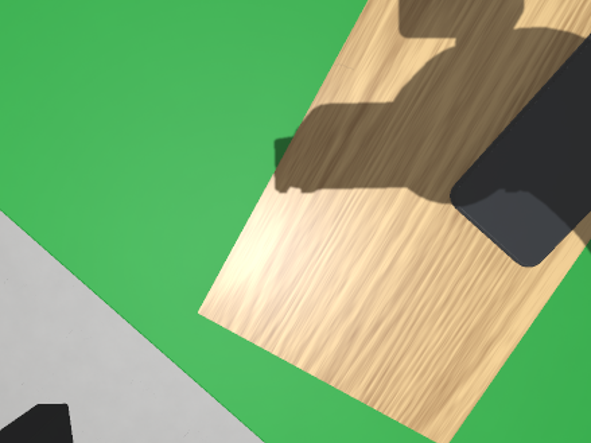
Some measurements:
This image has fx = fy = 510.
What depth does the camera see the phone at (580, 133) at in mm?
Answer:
314
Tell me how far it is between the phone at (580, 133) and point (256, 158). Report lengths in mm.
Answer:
203
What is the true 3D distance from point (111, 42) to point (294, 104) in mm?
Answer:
119
